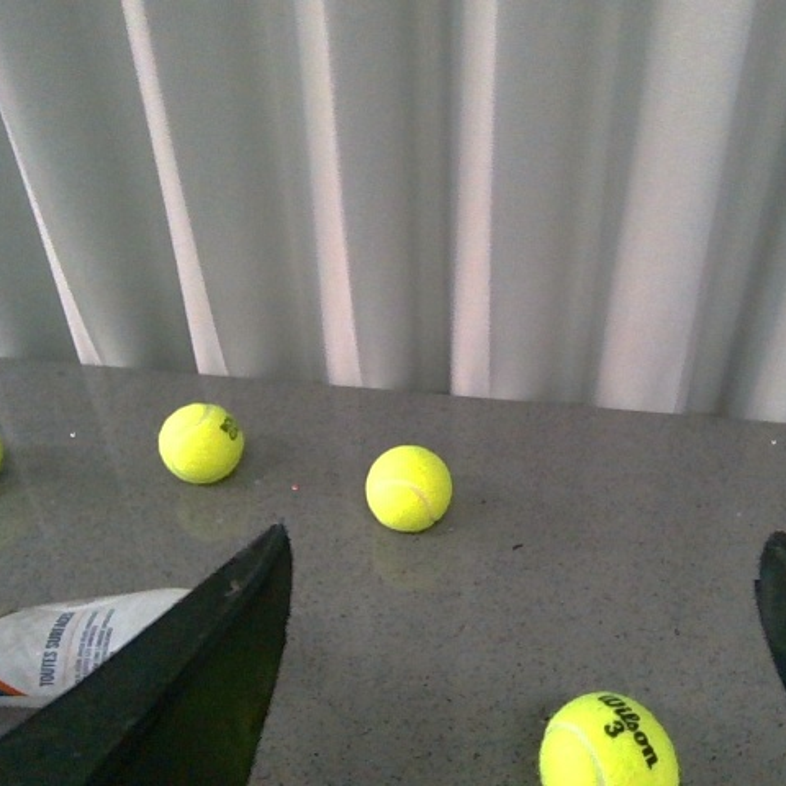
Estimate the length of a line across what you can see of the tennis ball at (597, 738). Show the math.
Actual size ~ 6.1 cm
Edges: (542, 738), (668, 738)
Size in the image = 668 - 542 = 126 px
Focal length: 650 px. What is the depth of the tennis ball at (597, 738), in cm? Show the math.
Distance = focal length * actual size / size in the image = 650 * 6.1 / 126 = 31.5 cm
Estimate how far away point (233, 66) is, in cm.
58.4
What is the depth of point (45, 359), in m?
0.79
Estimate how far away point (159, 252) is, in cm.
69.8
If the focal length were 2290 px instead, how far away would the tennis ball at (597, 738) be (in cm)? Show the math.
Distance = focal length * actual size / size in the image = 2290 * 6.1 / 126 = 110.9 cm
